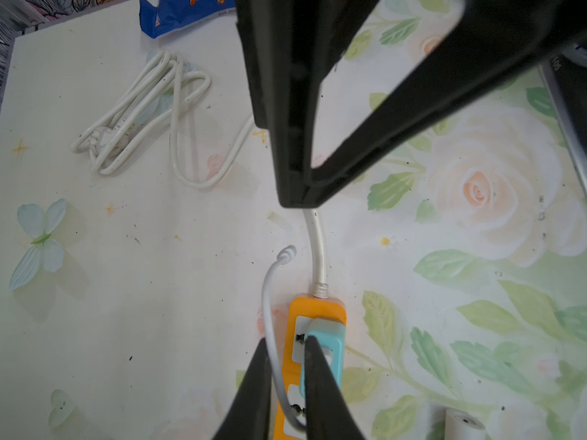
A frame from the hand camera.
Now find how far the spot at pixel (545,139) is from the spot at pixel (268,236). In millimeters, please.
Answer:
Around 279 mm.
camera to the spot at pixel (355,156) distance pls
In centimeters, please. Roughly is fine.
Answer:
Roughly 7 cm from the viewpoint.
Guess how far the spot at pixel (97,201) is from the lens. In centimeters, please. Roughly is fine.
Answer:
The depth is 31 cm.
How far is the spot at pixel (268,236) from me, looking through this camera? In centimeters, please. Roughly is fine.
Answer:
It's 26 cm away.
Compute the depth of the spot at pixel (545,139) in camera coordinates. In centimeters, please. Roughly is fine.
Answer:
Close to 23 cm.
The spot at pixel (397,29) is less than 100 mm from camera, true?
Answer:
Nope
